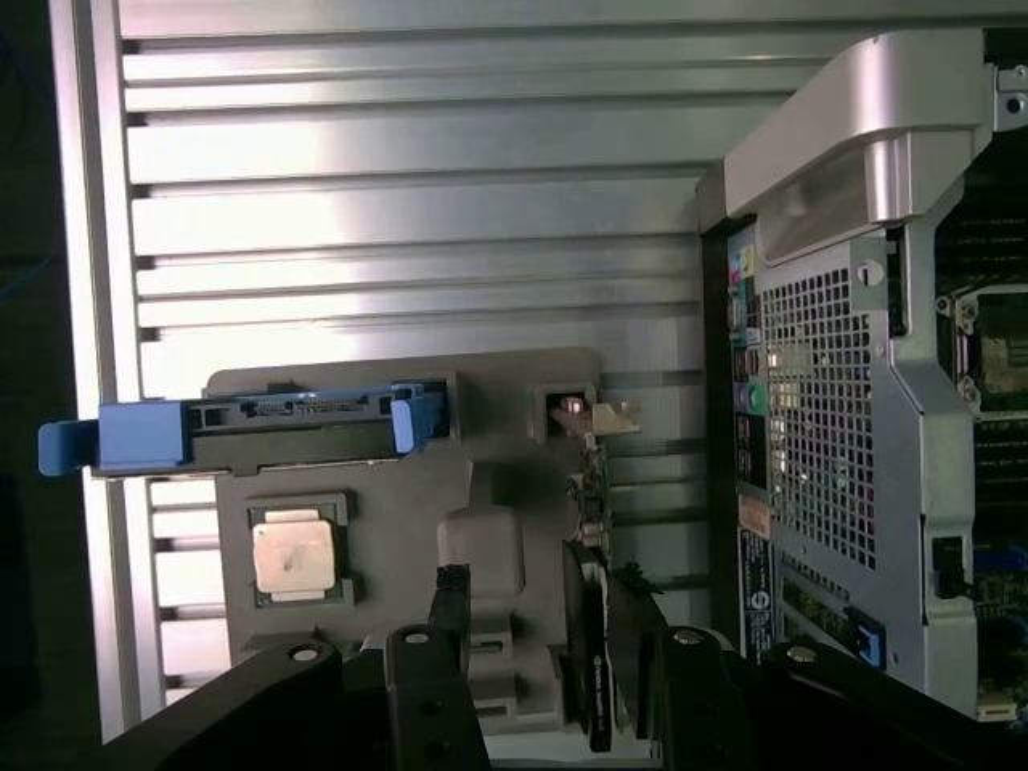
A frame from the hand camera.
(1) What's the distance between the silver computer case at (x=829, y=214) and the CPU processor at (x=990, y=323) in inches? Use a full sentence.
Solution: Between the silver computer case at (x=829, y=214) and the CPU processor at (x=990, y=323), the distance is 7.0 inches.
